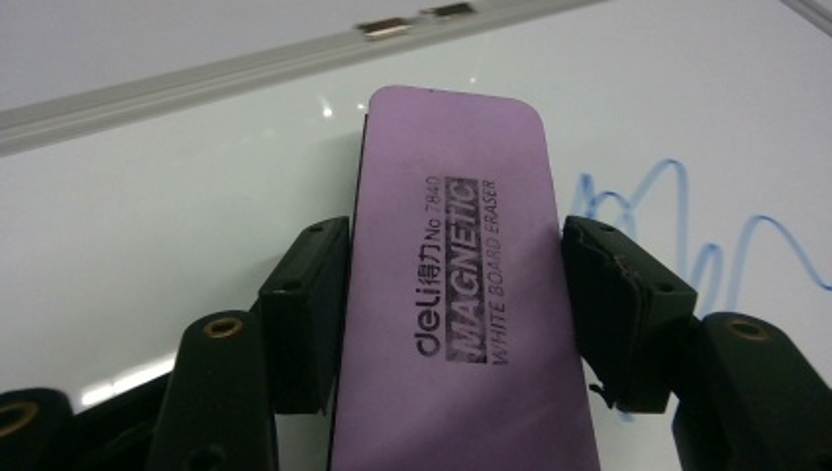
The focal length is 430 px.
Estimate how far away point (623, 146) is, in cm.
16.4
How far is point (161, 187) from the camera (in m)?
0.129
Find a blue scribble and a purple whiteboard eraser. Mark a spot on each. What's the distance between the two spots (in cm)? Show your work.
Blue scribble: at (709, 260), depth ≈ 14.2 cm
Purple whiteboard eraser: at (464, 387), depth ≈ 7.7 cm
Gap across the image ≈ 9.3 cm
Depth gap = 14.2 - 7.7 = 6.5 cm
Straight-line distance = sqrt(gap across the image^2 + depth gap^2) = sqrt(9.3^2 + 6.5^2) = 11.3 cm
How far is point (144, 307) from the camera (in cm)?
11.2
